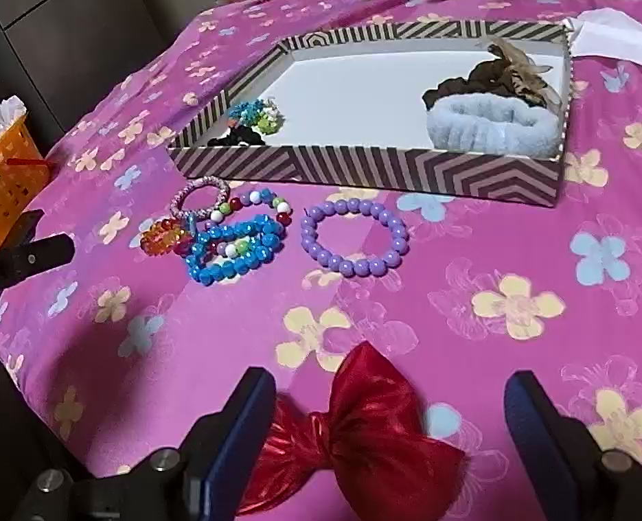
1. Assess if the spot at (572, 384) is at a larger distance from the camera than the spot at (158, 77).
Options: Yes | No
No
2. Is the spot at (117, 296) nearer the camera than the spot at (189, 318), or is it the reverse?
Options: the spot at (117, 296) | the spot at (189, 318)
the spot at (189, 318)
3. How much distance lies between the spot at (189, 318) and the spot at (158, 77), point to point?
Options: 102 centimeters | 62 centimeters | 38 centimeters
62 centimeters
